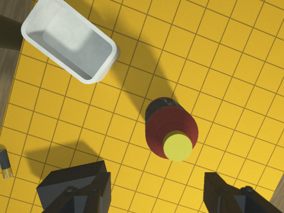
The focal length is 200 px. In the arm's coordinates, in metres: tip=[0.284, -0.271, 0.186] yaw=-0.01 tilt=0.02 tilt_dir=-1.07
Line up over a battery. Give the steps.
Battery: pixel (5, 164)
Spot straight below the gripper: (152, 143)
Error right in the image: about -0.248 m
Error up in the image: about -0.076 m
Image right, in the arm's axes = (cos(yaw), sin(yaw)) = (cos(-0.01), sin(-0.01)) = (1.000, -0.010)
Image up, in the arm's axes = (-sin(yaw), cos(yaw)) = (0.010, 1.000)
Move = error right * image right + error up * image up = -0.248 * (1.000, -0.010) + (-0.076) * (0.010, 1.000) = (-0.249, -0.074) m
Goal = tip + move = (0.284, -0.271) + (-0.249, -0.074) = (0.035, -0.345) m
Length of the move = sqrt((-0.249)^2 + (-0.074)^2) = 0.260 m
Lined up before the move (within 0.02 m)? 0.260 >= 0.02, so no
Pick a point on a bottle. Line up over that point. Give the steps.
Bottle: pixel (170, 129)
Spot straight below the gripper: (152, 143)
Error right in the image: about 0.019 m
Error up in the image: about 0.022 m
Image right, in the arm's axes = (cos(yaw), sin(yaw)) = (cos(-0.01), sin(-0.01)) = (1.000, -0.010)
Image up, in the arm's axes = (-sin(yaw), cos(yaw)) = (0.010, 1.000)
Move = error right * image right + error up * image up = 0.019 * (1.000, -0.010) + 0.022 * (0.010, 1.000) = (0.019, 0.022) m
Goal = tip + move = (0.284, -0.271) + (0.019, 0.022) = (0.303, -0.249) m
Length of the move = sqrt(0.019^2 + 0.022^2) = 0.029 m
Lined up before the move (within 0.02 m)? 0.029 >= 0.02, so no
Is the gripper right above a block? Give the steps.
Block: pixel (67, 179)
Spot straight below the gripper: (152, 143)
Error right in the image: about -0.131 m
Error up in the image: about -0.085 m
Image right, in the arm's axes = (cos(yaw), sin(yaw)) = (cos(-0.01), sin(-0.01)) = (1.000, -0.010)
Image up, in the arm's axes = (-sin(yaw), cos(yaw)) = (0.010, 1.000)
Move = error right * image right + error up * image up = -0.131 * (1.000, -0.010) + (-0.085) * (0.010, 1.000) = (-0.132, -0.084) m
Goal = tip + move = (0.284, -0.271) + (-0.132, -0.084) = (0.152, -0.355) m
Length of the move = sqrt((-0.132)^2 + (-0.084)^2) = 0.156 m
Lined up (within 0.02 m)? 0.156 >= 0.02, so no
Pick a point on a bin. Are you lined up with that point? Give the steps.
Bin: pixel (70, 39)
Spot straight below the gripper: (152, 143)
Error right in the image: about -0.131 m
Error up in the image: about 0.134 m
Image right, in the arm's axes = (cos(yaw), sin(yaw)) = (cos(-0.01), sin(-0.01)) = (1.000, -0.010)
Image up, in the arm's axes = (-sin(yaw), cos(yaw)) = (0.010, 1.000)
Move = error right * image right + error up * image up = -0.131 * (1.000, -0.010) + 0.134 * (0.010, 1.000) = (-0.130, 0.135) m
Goal = tip + move = (0.284, -0.271) + (-0.130, 0.135) = (0.154, -0.136) m
Length of the move = sqrt((-0.130)^2 + 0.135^2) = 0.187 m
Lined up (within 0.02 m)? 0.187 >= 0.02, so no
